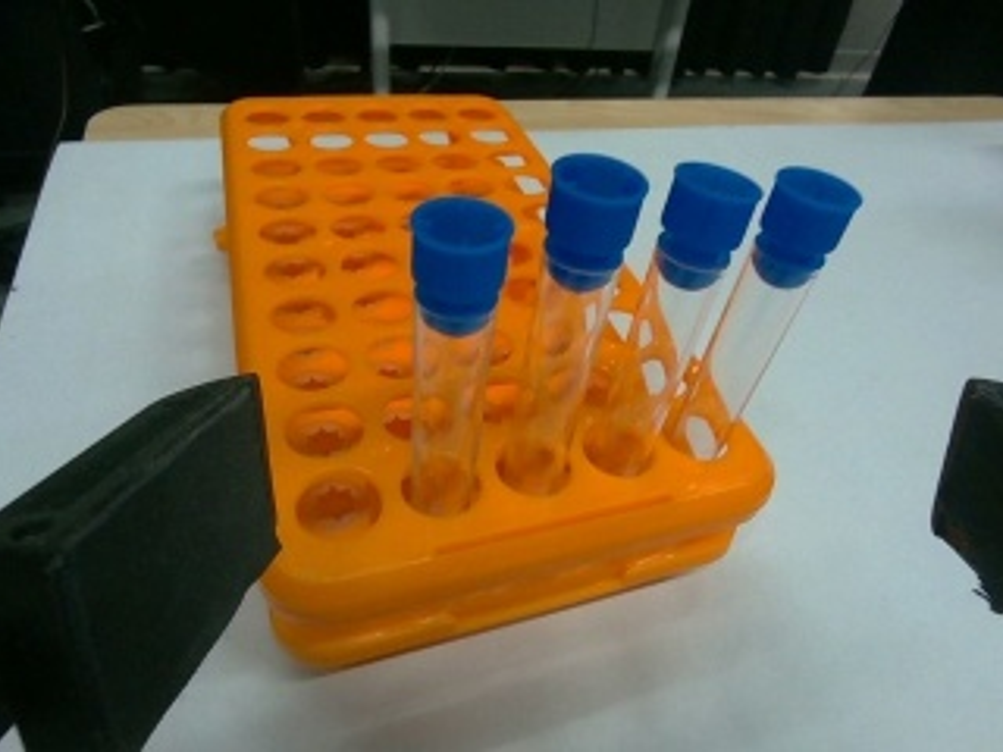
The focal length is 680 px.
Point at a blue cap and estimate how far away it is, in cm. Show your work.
Position in the image: (462, 227)
Edge pixels: (462, 198), (462, 333)
Size in pixels = 333 - 198 = 135 px
Physical size ≈ 2.2 cm
Depth = focal length · physical size / size in pixels = 680 · 2.2 / 135 = 11.1 cm
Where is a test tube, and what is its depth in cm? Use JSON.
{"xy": [597, 195], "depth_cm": 11.3}
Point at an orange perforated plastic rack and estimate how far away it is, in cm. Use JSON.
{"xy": [390, 581], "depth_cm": 13.9}
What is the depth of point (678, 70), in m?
2.34
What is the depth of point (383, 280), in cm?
21.0
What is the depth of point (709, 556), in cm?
18.8
